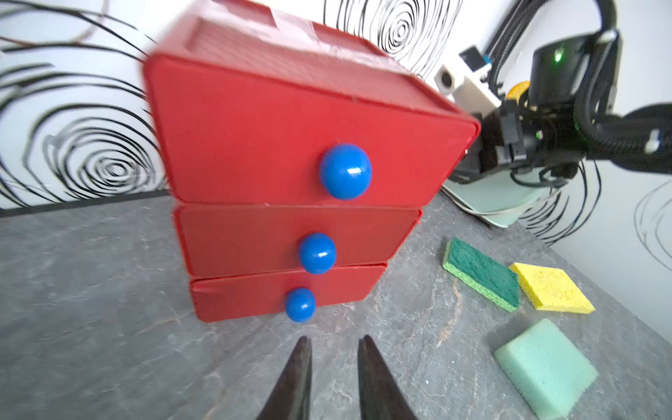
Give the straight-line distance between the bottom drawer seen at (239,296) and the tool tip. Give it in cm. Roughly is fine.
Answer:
About 15 centimetres from the bottom drawer seen at (239,296).
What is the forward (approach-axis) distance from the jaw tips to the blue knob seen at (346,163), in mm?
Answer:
About 60 millimetres along the axis.
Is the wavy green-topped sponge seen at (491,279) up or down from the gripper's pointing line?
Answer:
For pointing at the wavy green-topped sponge seen at (491,279), the required vertical shift in gripper coordinates is down.
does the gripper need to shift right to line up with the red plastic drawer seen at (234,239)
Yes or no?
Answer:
No.
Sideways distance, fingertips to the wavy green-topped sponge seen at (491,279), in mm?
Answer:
It's 246 millimetres right.
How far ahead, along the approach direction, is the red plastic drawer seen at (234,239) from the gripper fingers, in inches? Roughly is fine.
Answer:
Around 3 inches forward.
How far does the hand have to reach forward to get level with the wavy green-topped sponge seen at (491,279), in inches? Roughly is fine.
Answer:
I'd say 9 inches.
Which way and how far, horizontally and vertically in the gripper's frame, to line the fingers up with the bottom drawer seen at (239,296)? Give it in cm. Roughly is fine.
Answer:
Aligning the claw with the bottom drawer seen at (239,296) in the gripper frame takes 9 centimetres left and 7 centimetres down.
